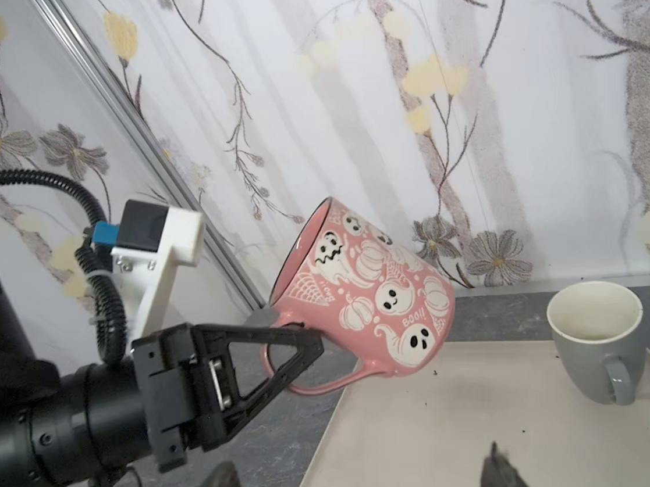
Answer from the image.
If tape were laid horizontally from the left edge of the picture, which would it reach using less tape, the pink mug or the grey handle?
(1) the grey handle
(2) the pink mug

(2) the pink mug

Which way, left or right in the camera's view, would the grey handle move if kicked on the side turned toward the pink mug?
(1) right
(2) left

(1) right

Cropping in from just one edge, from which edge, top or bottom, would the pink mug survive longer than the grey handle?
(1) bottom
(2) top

(1) bottom

